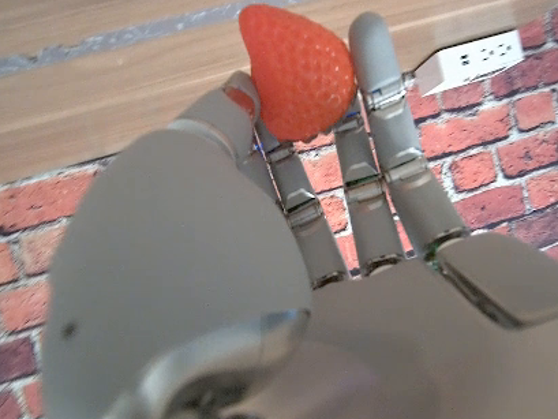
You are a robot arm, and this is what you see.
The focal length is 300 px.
How much distance separates the camera from the spot at <493, 194>? Roughly is fine.
Answer:
56 cm
Can you measure the spot at <493, 194> to the spot at <100, 37>? Roughly is fine.
Answer:
64 cm
The spot at <545, 160> farther than the spot at <100, 37> by? Roughly is fine.
Answer:
34 cm
Compute the depth of the spot at <498, 81> in camera coordinates. Roughly is fine.
Answer:
55 cm
